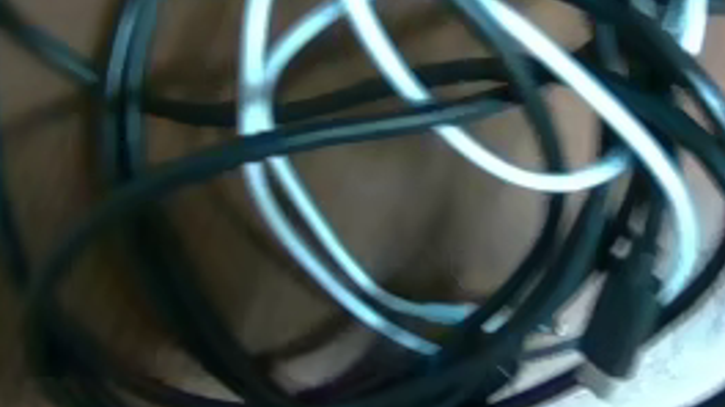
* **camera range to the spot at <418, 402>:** 184 millimeters.
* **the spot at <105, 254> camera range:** 209 millimeters.
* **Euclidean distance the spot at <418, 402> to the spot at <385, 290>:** 33 millimeters.
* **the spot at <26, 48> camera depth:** 210 millimeters.
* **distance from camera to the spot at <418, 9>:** 211 millimeters.
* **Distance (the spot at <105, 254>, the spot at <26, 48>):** 51 millimeters.
